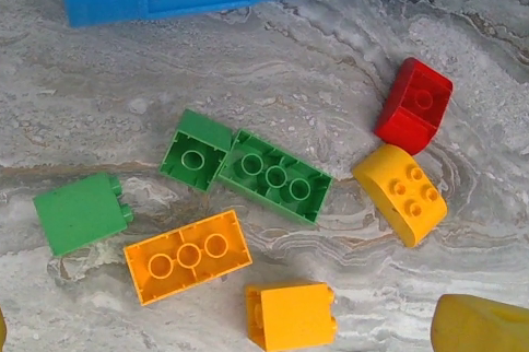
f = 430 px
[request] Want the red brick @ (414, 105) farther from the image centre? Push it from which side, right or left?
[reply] left
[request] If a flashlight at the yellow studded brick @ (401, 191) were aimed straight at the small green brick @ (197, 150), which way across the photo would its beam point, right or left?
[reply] left
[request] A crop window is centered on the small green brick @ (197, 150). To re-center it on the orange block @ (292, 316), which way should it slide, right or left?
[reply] right
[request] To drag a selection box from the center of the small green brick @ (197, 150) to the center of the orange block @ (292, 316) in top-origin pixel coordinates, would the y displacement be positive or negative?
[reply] positive
